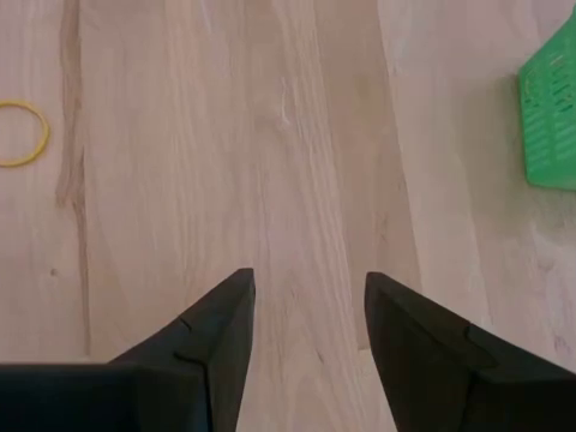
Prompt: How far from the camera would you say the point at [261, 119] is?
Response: The point at [261, 119] appears at a camera distance of 9.0 in.

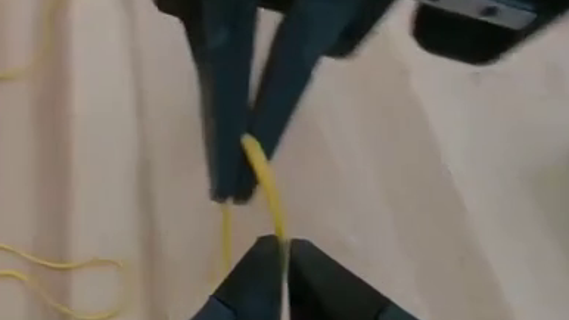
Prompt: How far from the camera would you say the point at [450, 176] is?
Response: The point at [450, 176] appears at a camera distance of 12.3 in.

